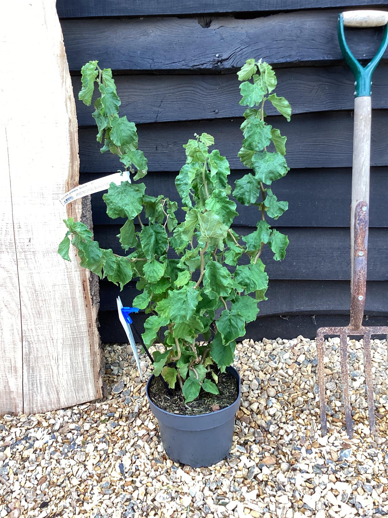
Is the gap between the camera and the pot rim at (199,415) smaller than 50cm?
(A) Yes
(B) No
(B)
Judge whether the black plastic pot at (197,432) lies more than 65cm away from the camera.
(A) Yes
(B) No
(A)
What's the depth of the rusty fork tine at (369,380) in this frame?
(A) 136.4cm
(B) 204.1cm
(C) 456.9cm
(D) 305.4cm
(A)
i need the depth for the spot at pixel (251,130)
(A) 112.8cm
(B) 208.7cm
(A)
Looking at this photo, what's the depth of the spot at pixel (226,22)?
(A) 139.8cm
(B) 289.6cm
(A)
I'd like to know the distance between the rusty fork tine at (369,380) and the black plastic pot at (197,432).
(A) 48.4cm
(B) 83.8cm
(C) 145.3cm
(A)
